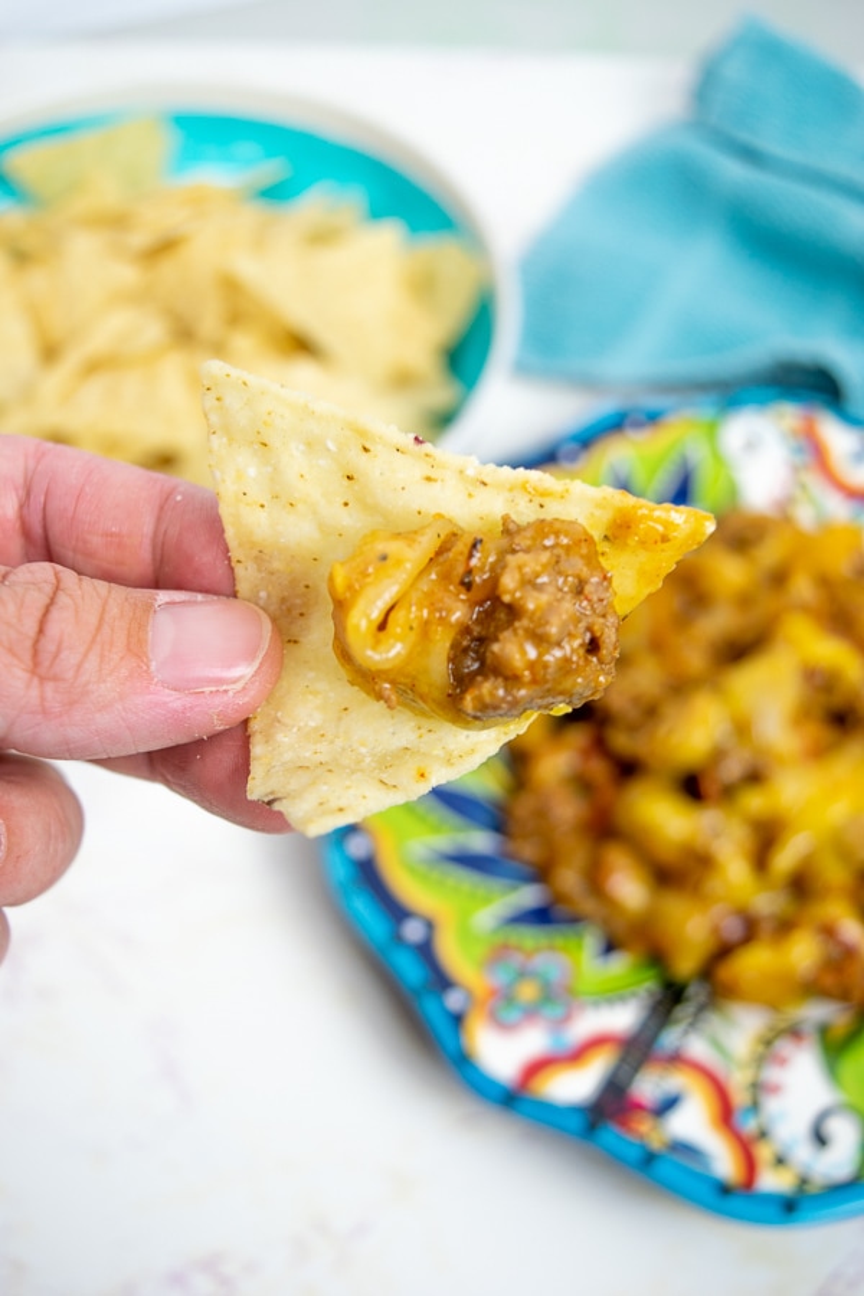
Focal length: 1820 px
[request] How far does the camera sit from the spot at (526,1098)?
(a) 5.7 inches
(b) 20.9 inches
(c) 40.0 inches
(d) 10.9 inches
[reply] d
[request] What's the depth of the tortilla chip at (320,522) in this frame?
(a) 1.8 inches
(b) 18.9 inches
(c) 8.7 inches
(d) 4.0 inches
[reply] c
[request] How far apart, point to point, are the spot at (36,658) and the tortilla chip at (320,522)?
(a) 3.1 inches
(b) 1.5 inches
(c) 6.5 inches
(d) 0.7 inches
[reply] b
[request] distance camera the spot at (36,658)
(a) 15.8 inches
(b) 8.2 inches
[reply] b
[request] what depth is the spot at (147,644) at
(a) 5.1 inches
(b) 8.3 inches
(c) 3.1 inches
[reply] b
